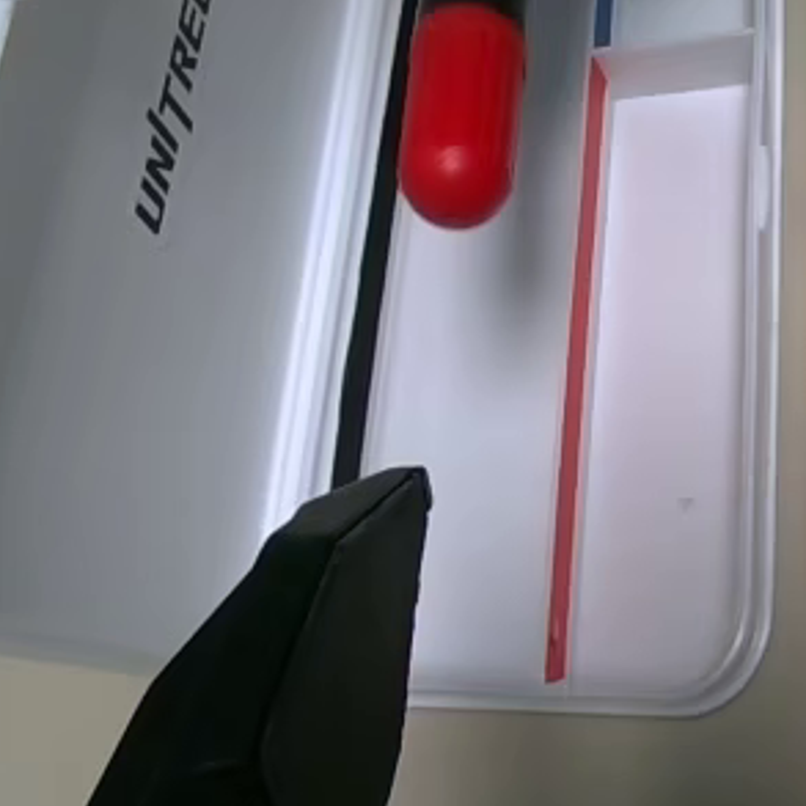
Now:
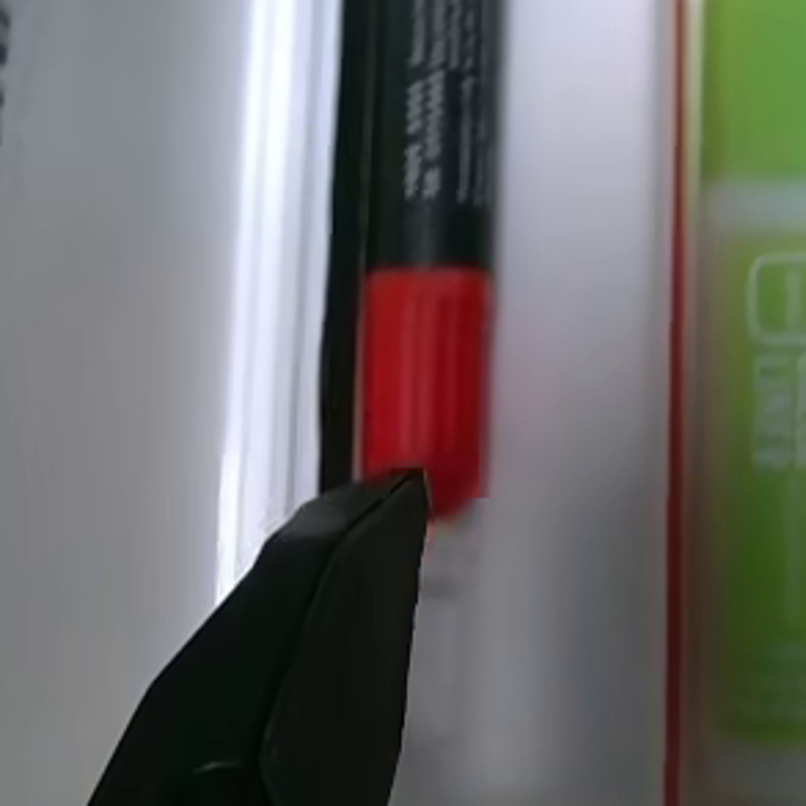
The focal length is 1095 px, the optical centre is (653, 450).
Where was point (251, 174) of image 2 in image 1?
[310, 257]
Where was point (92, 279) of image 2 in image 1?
[205, 298]
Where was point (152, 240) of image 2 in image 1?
[243, 284]
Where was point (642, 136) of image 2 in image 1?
[565, 237]
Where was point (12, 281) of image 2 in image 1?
[161, 288]
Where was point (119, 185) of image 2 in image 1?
[227, 248]
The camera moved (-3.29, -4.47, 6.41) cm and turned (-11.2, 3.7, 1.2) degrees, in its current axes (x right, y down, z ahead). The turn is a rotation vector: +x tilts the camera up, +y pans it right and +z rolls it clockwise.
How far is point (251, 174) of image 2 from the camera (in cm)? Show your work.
Same point in image 1: (310, 257)
Lens distortion: small
With the camera's turn undone = (310, 257) rotated by (11.2, -3.7, -1.2) degrees = (202, 27)
Disparity in y = 27 - 174 = -147 px
Pixels from centre = 27 - 450 = -423 px
Depth = (focal length · move down - pixels from centre · move ahead) / disparity = (1095 · (-4.47) - (-423) · 6.41) / (-147) = (-4894.65 - (-2711.43)) / (-147) = -2183.22 / (-147) = 14.9 cm
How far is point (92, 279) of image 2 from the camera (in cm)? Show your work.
Same point in image 1: (205, 298)
Lens distortion: small
With the camera's turn undone = (205, 298) rotated by (11.2, -3.7, -1.2) degrees = (90, 74)
Disparity in y = 74 - 279 = -205 px
Pixels from centre = 74 - 450 = -376 px
Depth = (focal length · move down - pixels from centre · move ahead) / disparity = (1095 · (-4.47) - (-376) · 6.41) / (-205) = (-4894.65 - (-2410.16)) / (-205) = -2484.49 / (-205) = 12.1 cm
